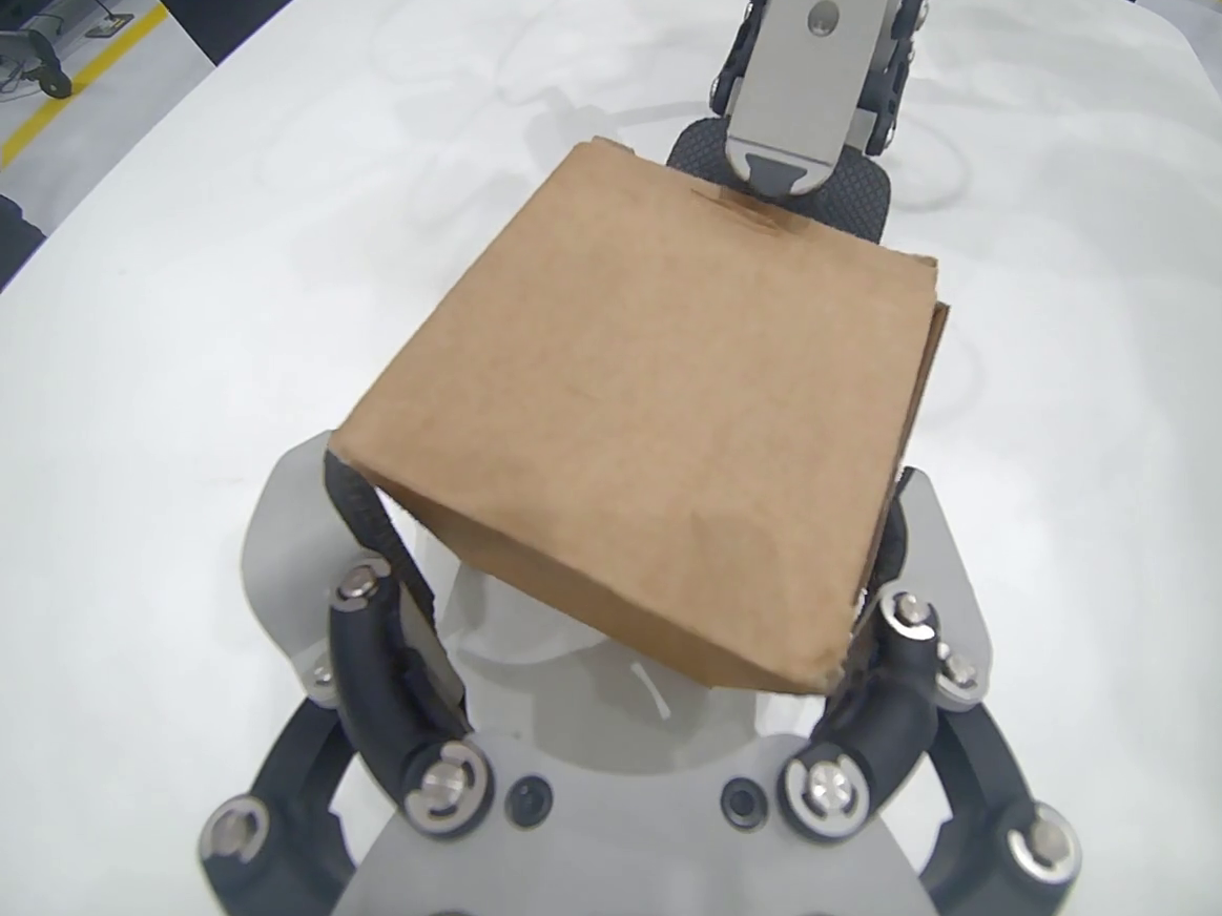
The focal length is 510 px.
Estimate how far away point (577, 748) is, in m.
0.126
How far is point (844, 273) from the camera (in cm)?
10.1
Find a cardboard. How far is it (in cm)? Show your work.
Position in the image: (656, 414)
Edge pixels: (422, 327), (889, 498)
Apparent size = √((889 - 422)² + (498 - 327)²) = 497 px
True size ≈ 8.5 cm
Distance = focal length · true size / apparent size = 510 · 8.5 / 497 = 8.7 cm
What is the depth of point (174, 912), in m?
0.102
